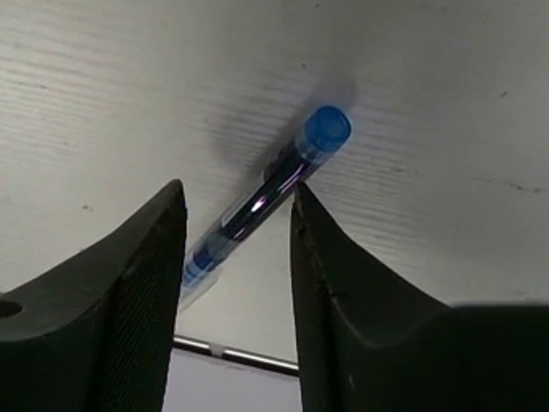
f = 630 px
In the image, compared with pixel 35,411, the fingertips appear higher.
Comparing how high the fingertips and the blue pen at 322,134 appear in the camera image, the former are lower.
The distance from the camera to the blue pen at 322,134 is 139mm.
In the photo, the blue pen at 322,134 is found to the right of the gripper.
